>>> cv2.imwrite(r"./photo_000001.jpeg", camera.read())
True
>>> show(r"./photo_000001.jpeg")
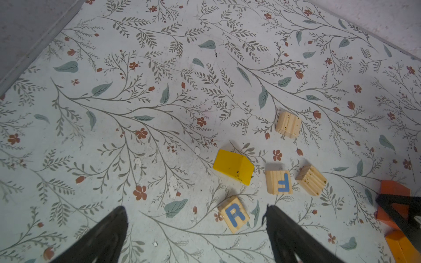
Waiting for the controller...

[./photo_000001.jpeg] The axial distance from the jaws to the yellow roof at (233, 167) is 0.093 metres.
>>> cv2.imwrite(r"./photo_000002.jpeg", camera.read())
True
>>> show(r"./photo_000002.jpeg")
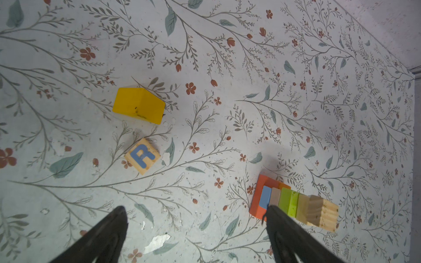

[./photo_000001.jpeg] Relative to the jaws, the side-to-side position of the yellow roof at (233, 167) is 0.049 metres to the right.
